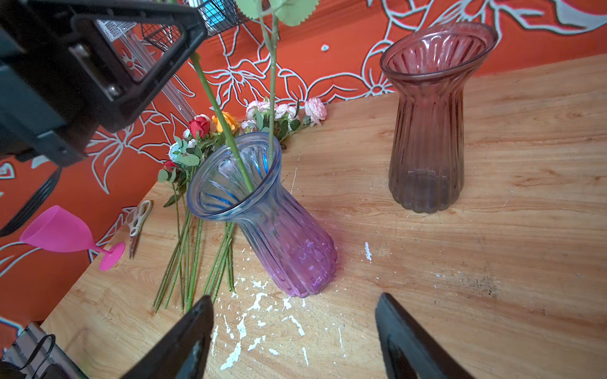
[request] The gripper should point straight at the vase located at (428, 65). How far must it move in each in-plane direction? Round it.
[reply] Shift it 15 centimetres right and 9 centimetres up.
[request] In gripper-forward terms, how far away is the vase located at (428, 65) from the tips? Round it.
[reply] Close to 22 centimetres.
